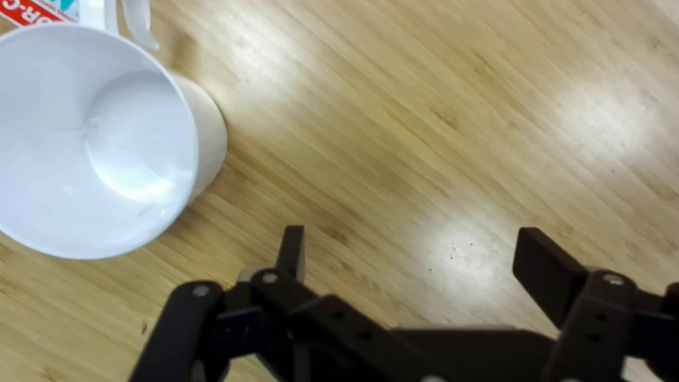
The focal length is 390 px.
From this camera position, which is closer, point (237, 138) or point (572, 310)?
point (572, 310)

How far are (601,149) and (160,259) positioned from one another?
0.846 ft

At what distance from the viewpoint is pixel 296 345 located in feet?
0.32

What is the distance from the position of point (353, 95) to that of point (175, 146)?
0.10m

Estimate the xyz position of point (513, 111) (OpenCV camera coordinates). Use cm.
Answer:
(9.8, -4.5, 21.8)

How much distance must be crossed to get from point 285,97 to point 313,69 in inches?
0.81

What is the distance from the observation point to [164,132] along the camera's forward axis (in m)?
0.19

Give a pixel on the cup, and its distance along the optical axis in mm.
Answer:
(101, 159), 190 mm

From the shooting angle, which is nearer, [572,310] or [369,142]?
[572,310]

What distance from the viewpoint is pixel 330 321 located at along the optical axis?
8.9 centimetres

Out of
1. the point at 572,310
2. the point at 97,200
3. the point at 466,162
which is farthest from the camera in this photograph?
the point at 466,162

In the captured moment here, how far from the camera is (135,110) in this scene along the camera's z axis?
0.625ft

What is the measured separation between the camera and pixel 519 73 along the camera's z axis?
0.21 m

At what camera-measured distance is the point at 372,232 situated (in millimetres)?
222

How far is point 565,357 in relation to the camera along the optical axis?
0.08 m

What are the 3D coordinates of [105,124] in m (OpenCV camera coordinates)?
(-0.113, -0.033, 0.189)

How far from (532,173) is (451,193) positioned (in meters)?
0.05

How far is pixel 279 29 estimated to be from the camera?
196 millimetres
